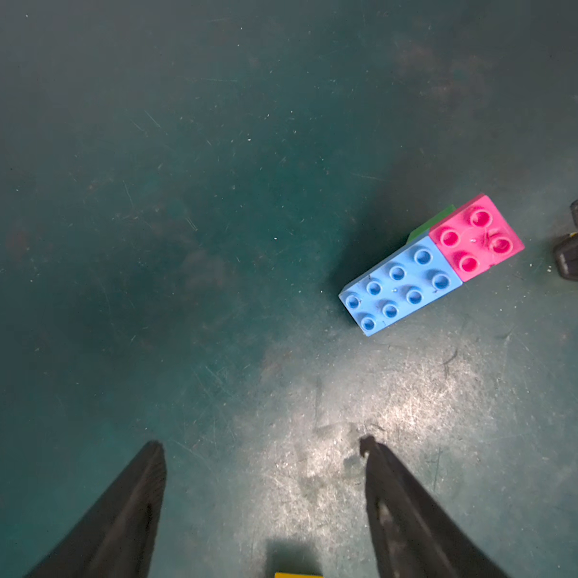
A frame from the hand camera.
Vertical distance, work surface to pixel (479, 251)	0.069 metres
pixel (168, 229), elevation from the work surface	0.000 metres
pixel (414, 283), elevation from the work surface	0.052 metres
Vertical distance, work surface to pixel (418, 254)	0.058 metres
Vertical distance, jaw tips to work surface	0.120 metres
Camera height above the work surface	0.220 metres
